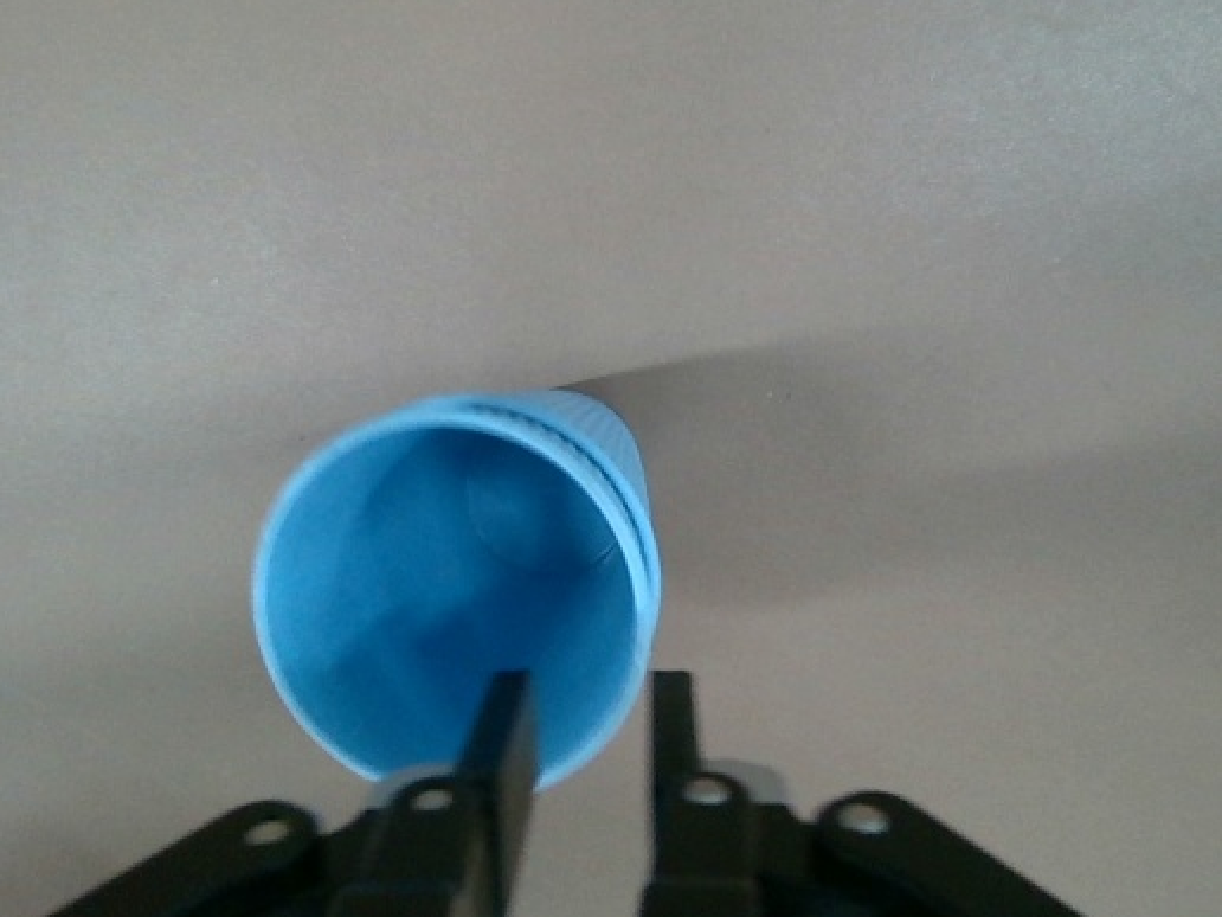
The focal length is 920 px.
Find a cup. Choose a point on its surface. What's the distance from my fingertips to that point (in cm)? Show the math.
Where the fingertips would meet: at (589, 721), depth ≈ 16.4 cm
Cup: at (467, 539), depth ≈ 28.3 cm
Ahead = object depth - fingertip depth = 28.3 - 16.4 = 11.9 cm
Right of the fingertips ≈ -4.6 cm
Down from the fingertips ≈ -1.3 cm
Distance = √(ahead² + right² + down²) = √(11.9² + (-4.6)² + (-1.3)²) = 12.8 cm
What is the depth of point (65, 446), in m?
0.325
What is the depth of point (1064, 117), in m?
0.275
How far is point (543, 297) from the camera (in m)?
0.301
